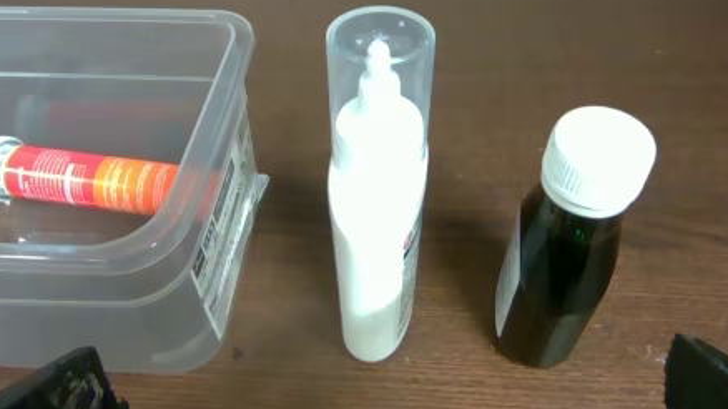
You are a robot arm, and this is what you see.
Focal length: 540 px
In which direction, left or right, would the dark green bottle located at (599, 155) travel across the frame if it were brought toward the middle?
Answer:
left
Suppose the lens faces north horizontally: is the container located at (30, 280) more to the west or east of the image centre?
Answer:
west
